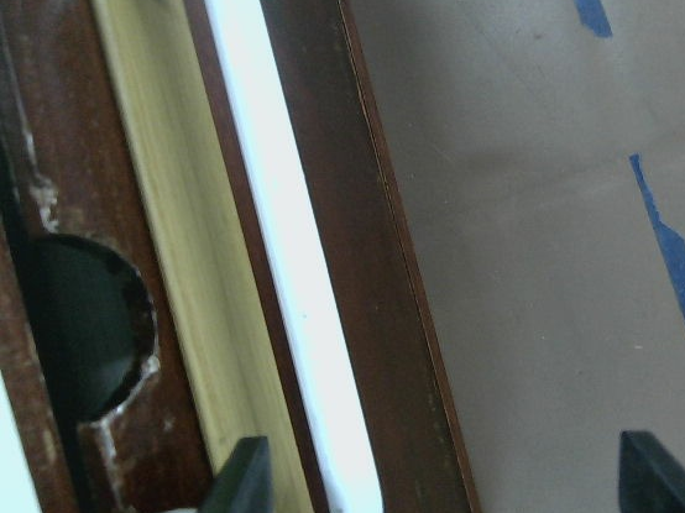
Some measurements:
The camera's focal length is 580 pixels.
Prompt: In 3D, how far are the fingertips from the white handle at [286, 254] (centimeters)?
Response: 7.2

